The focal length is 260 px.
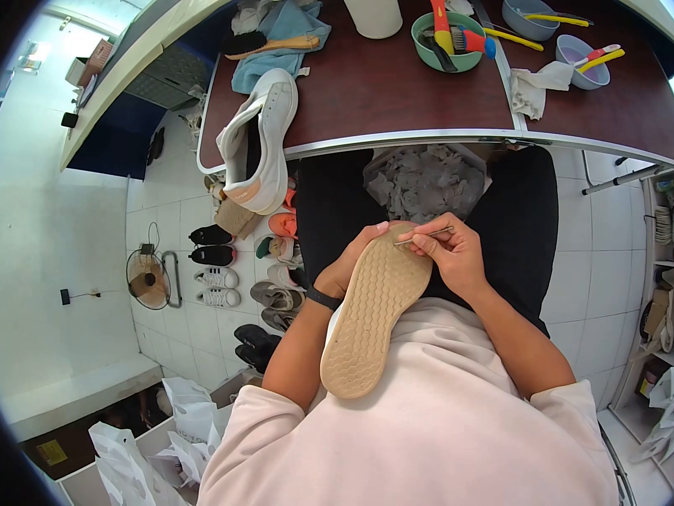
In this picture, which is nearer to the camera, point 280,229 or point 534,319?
point 534,319

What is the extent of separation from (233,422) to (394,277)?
1.022 feet

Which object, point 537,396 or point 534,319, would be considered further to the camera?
point 534,319

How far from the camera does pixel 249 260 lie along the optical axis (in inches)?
45.18

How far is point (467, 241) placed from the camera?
0.298m

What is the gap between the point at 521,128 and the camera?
270 mm

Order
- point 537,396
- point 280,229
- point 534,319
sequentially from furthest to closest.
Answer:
point 280,229 → point 534,319 → point 537,396

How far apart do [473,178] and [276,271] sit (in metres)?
0.764

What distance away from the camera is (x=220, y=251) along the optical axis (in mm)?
1111

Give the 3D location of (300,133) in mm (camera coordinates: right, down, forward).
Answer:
(-61, -189, 382)

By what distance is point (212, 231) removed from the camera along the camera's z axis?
3.617ft

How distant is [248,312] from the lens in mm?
1168

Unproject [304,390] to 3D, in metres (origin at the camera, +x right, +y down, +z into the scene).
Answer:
(-0.053, 0.210, 0.357)

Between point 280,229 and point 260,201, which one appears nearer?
point 260,201

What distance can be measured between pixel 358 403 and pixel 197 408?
62.9 cm

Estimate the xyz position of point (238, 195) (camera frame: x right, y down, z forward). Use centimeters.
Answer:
(-13.1, -7.4, 31.8)

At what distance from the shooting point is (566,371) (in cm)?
23.0

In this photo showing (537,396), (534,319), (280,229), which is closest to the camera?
(537,396)

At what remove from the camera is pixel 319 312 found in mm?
378

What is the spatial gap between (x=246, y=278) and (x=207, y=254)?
22.5 cm

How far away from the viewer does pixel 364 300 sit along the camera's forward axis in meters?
0.320

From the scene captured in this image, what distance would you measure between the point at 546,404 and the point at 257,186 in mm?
492

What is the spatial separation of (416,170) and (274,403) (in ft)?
2.288
